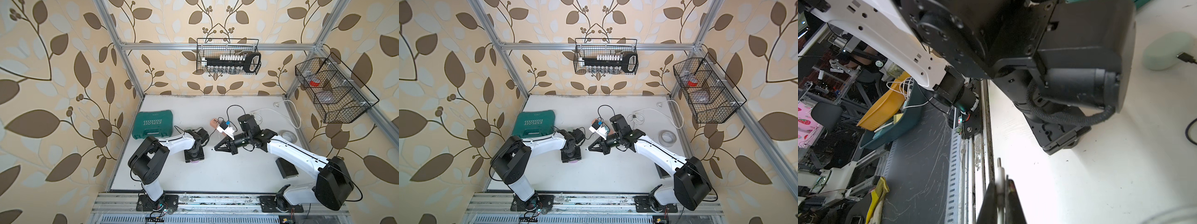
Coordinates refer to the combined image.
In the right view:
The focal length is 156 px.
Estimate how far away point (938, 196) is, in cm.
38.9
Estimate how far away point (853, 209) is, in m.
0.540
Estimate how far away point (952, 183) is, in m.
0.380
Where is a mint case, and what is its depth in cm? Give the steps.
Location: (1166, 50)
Edge pixels: (1160, 37), (1175, 65)
Span in pixels = sqrt((1175 - 1160)**2 + (65 - 37)**2) = 32 px
Real span ~ 5.4 cm
Depth = focal length * real span / span in pixels = 156 * 5.4 / 32 = 26.3 cm
